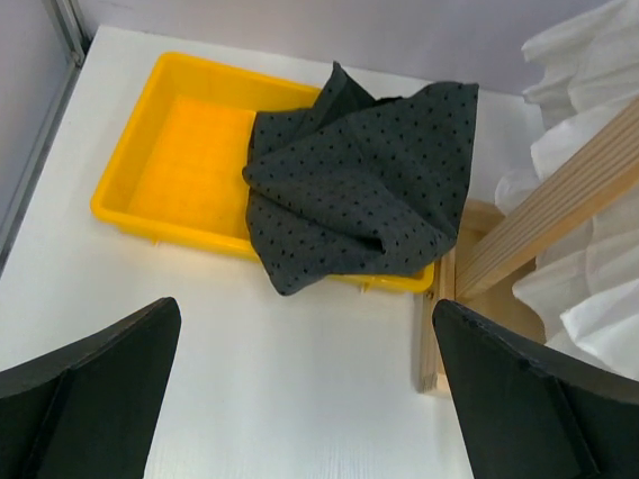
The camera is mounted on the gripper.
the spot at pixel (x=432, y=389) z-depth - 45.0 cm
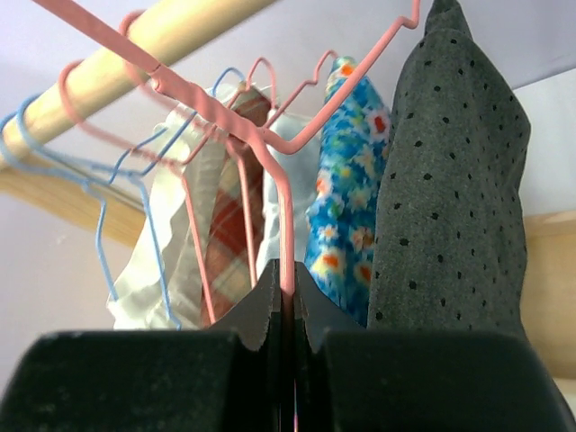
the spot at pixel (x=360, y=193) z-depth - 35.1 cm
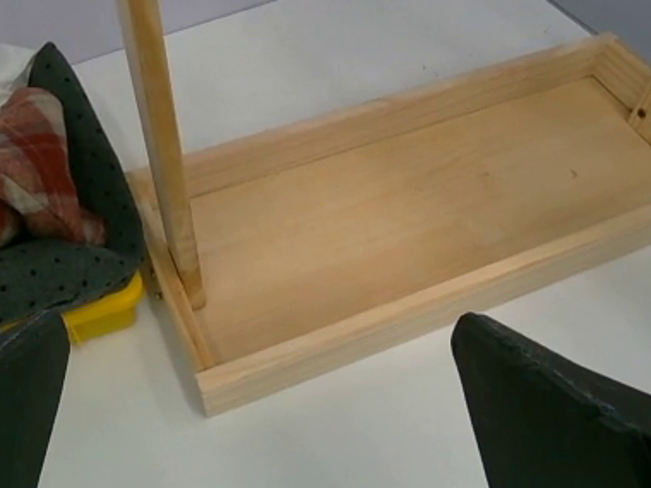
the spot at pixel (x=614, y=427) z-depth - 8.8 cm
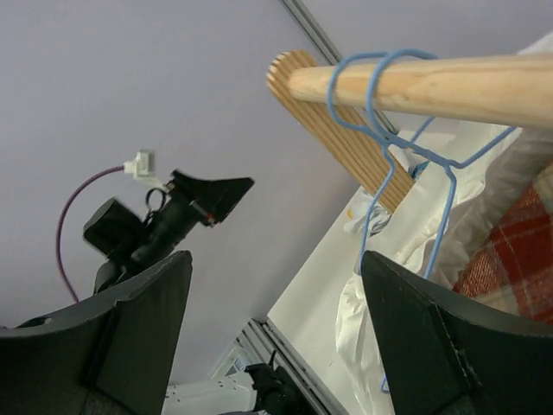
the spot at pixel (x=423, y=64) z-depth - 19.6 cm
